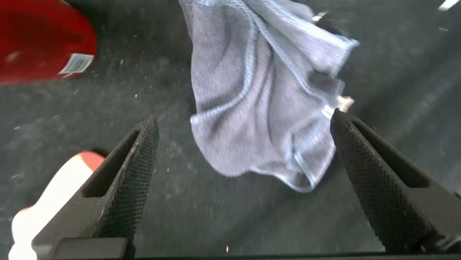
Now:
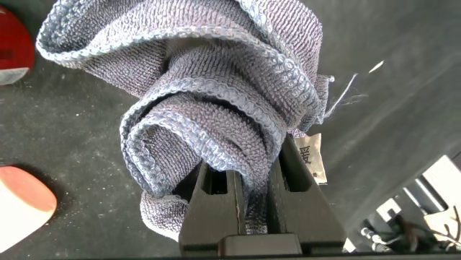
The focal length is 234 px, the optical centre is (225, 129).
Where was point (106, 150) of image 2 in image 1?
[166, 131]
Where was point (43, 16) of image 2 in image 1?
[101, 7]
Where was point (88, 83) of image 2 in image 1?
[145, 65]
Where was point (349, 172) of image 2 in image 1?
[430, 133]
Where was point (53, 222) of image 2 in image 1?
hidden
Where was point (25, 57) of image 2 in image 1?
[90, 45]
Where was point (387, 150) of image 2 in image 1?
out of view
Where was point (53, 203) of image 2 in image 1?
hidden
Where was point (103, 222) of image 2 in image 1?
[171, 202]
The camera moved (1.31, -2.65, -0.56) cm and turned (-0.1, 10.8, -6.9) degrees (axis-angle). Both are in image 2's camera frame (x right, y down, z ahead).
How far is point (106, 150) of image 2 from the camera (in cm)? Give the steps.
Match in image 1: (166, 131)
Lens distortion: small
Without the rotation = (166, 131) rotated by (0.1, -10.8, 6.9) degrees = (116, 120)
Shift in y = 120 - 150 = -30 px
Pixels from centre = 120 - 129 = -9 px
Depth = (focal length * move down - pixels from centre * move ahead) / shift = (234 * (-2.65) - (-9) * (-0.56)) / (-30) = (-620.1 - 5.04) / (-30) = -625.14 / (-30) = 20.8 cm
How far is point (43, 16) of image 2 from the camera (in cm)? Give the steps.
Match in image 1: (101, 7)
Lens distortion: small
Without the rotation = (101, 7) rotated by (0.1, -10.8, 6.9) degrees = (56, -27)
Shift in y = -27 - 16 = -43 px
Pixels from centre = -27 - 129 = -156 px
Depth = (focal length * move down - pixels from centre * move ahead) / shift = (234 * (-2.65) - (-156) * (-0.56)) / (-43) = (-620.1 - 87.36) / (-43) = -707.46 / (-43) = 16.5 cm
